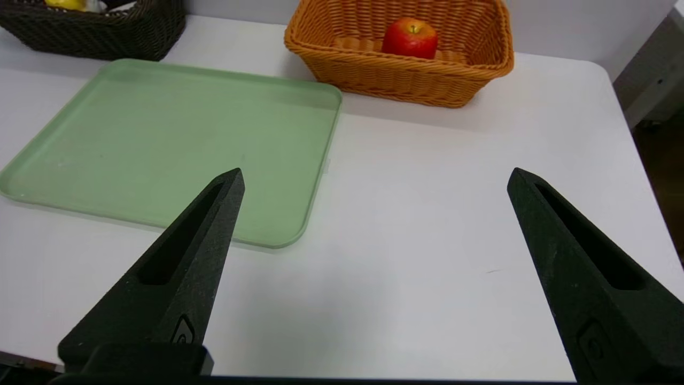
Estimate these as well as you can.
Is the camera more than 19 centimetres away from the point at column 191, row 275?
No.

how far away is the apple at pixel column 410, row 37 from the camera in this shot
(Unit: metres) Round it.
Approximately 0.46 metres.

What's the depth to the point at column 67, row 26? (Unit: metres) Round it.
That's 0.50 metres.

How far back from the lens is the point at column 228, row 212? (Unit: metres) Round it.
0.10 metres from the camera.

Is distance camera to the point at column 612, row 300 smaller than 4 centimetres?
No.

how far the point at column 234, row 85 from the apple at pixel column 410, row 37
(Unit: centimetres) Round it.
Just about 26 centimetres.

